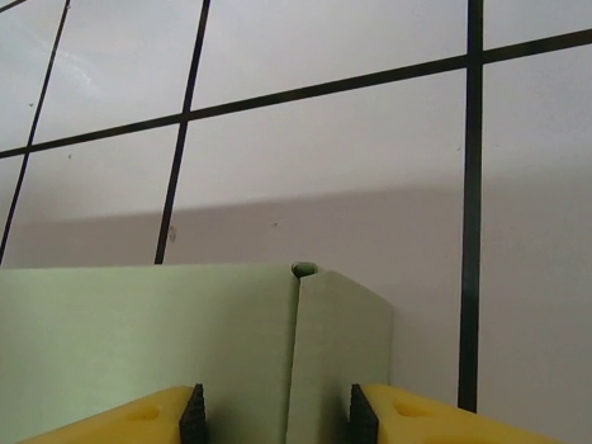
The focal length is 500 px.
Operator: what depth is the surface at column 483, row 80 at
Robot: Roughly 12.9 centimeters from the viewpoint.
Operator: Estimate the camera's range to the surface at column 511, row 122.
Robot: Looks like 12.3 centimeters.
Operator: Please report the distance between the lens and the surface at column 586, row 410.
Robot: The depth is 9.9 centimeters.
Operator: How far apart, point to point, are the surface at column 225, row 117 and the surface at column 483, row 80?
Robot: Around 8.3 centimeters.
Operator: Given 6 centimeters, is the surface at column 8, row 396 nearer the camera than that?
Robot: No
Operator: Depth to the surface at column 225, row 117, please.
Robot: Somewhere near 17.1 centimeters.
